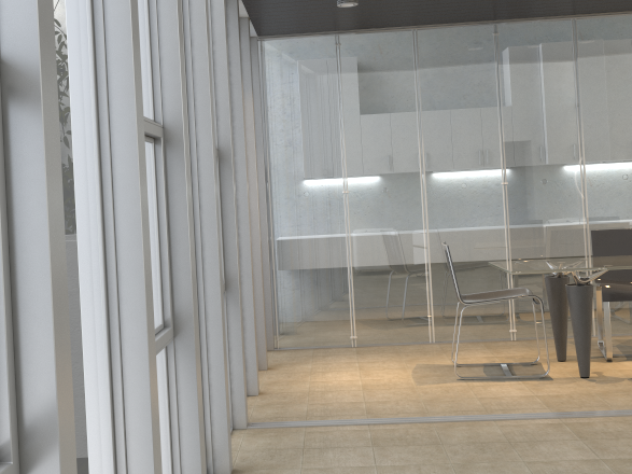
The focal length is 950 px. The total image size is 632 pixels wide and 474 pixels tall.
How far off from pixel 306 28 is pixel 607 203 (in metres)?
2.92

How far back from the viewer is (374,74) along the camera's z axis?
26.7 ft

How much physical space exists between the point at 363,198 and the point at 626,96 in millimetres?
2344

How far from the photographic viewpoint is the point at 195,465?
3669mm

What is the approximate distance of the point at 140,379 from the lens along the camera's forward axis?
8.97 ft

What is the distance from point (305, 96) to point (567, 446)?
4175 millimetres

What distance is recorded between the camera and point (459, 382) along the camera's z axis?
657cm

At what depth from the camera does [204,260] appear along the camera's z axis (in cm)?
455

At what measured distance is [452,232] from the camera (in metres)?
8.21

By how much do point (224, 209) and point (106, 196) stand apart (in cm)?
275

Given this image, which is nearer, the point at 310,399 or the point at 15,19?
the point at 15,19

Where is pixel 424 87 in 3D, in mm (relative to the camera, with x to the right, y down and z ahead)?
(925, -1273, 8170)

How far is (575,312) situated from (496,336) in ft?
5.74

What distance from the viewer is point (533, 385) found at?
640 centimetres

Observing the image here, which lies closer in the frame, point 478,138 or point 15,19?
point 15,19

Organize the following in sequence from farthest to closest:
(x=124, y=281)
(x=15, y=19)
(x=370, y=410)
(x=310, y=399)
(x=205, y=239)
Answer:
(x=310, y=399), (x=370, y=410), (x=205, y=239), (x=124, y=281), (x=15, y=19)

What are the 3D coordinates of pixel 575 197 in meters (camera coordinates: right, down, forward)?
(2.17, -0.34, 8.19)

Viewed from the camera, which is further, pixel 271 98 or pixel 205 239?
pixel 271 98

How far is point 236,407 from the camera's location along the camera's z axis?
18.1 feet

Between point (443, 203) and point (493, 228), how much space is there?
1.54ft

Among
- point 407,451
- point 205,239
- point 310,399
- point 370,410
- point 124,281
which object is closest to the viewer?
point 124,281

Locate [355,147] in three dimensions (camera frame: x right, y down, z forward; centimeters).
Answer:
(34, -77, 815)

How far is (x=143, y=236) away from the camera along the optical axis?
8.97 feet
